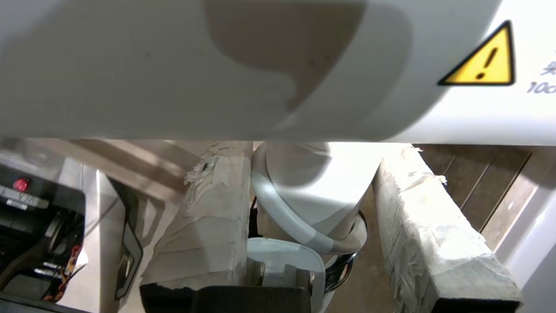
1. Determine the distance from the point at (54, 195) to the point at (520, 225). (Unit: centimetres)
90.0
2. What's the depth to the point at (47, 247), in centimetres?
80.2
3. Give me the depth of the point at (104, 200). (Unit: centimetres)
78.0
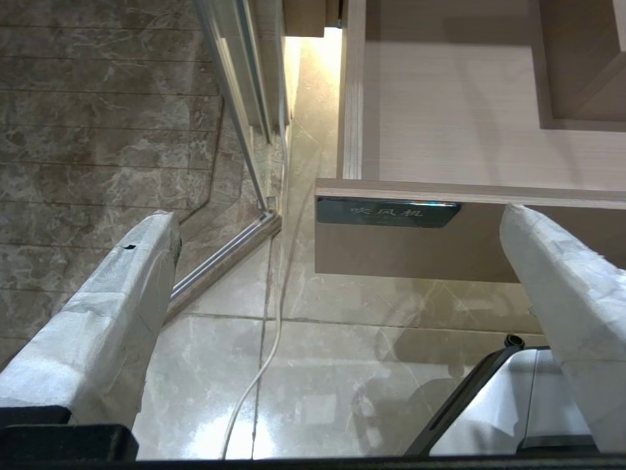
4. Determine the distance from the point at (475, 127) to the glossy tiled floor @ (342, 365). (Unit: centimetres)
36.6
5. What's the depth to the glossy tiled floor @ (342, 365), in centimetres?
61.6
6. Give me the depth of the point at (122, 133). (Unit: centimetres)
70.3
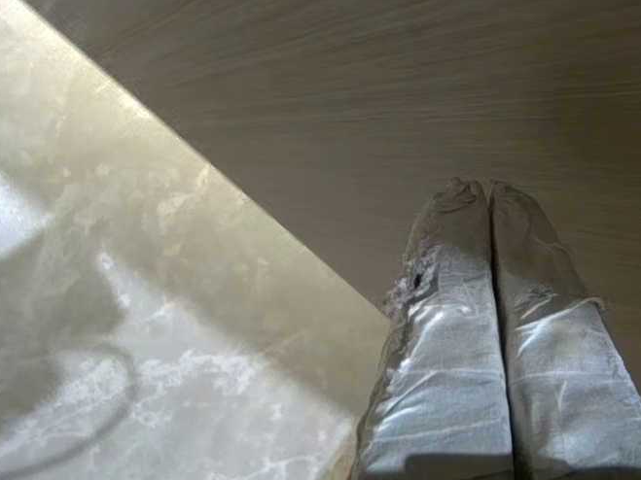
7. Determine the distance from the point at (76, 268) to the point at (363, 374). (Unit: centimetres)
24.6
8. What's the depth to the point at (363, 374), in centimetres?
55.4
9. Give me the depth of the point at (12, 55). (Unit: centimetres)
41.5
